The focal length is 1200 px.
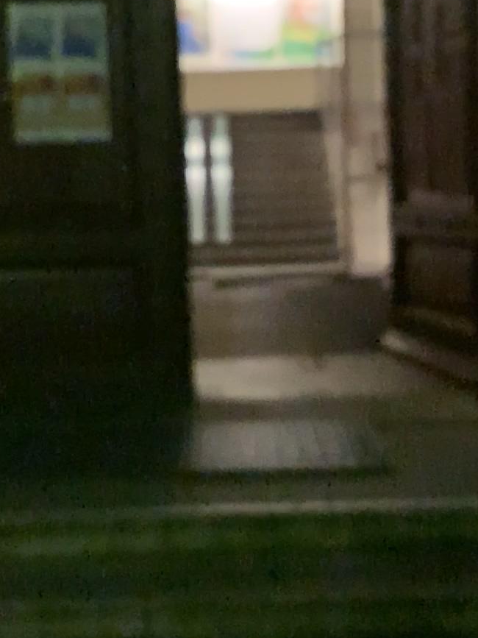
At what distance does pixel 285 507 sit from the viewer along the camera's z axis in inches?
159

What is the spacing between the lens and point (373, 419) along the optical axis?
4939 millimetres

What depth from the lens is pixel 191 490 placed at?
4170 millimetres

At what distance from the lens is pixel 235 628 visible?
12.0 feet
